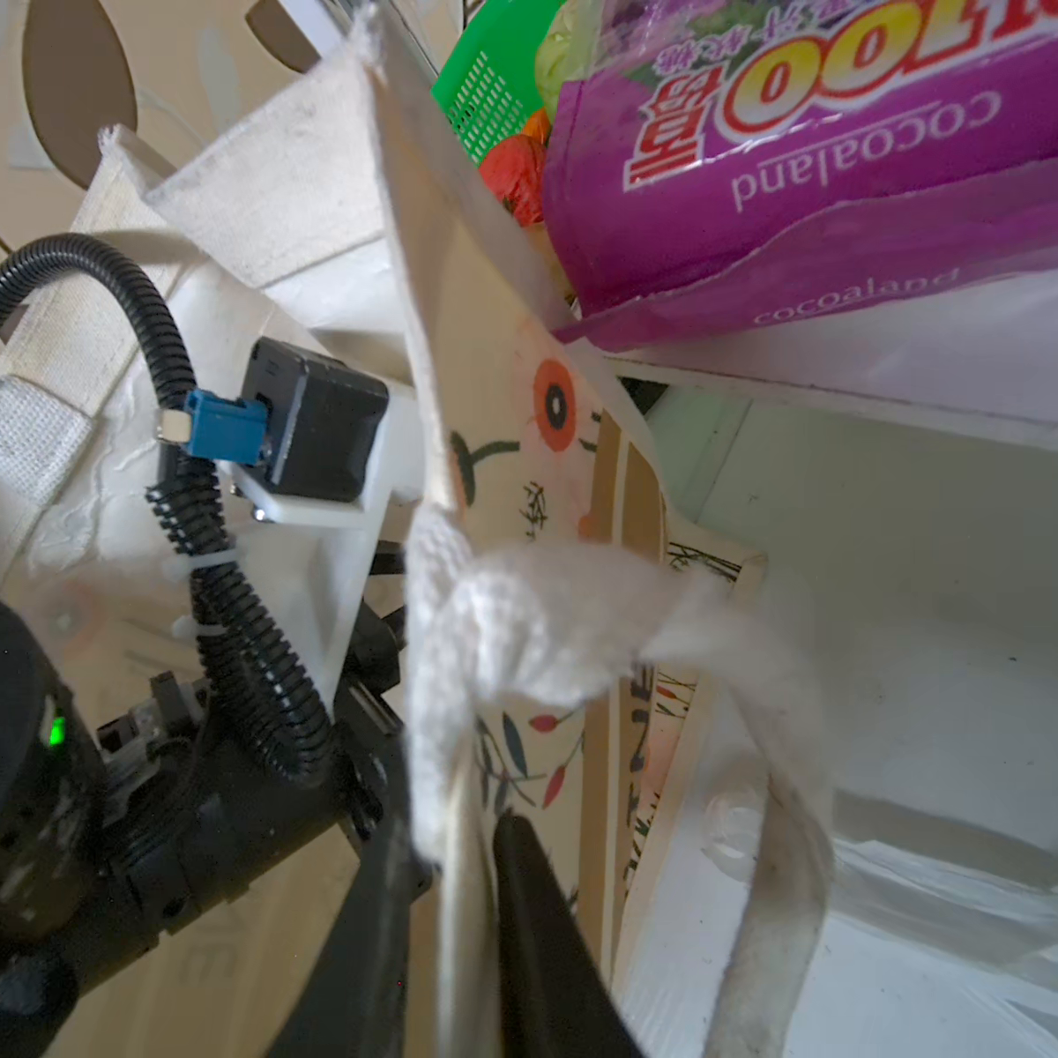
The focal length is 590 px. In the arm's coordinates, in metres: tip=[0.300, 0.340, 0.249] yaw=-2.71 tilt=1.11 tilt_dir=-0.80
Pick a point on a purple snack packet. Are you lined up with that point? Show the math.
Purple snack packet: at (804, 160)
Spot straight below the gripper: (745, 873)
Error right in the picture ≈ 0.083 m
Error up in the picture ≈ 0.114 m
Picture right, in the arm's axes = (cos(yaw), sin(yaw)) = (cos(-2.71), sin(-2.71)) = (-0.908, -0.418)
Picture up, in the arm's axes = (-sin(yaw), cos(yaw)) = (0.418, -0.908)
Move = error right * picture right + error up * picture up = 0.083 * (-0.908, -0.418) + 0.114 * (0.418, -0.908) = (-0.028, -0.138) m
New position = tip + move = (0.300, 0.340) + (-0.028, -0.138) = (0.272, 0.202) m
Distance to move = sqrt((-0.028)^2 + (-0.138)^2) = 0.141 m
Lined up (within 0.02 m)? 0.141 >= 0.02, so no
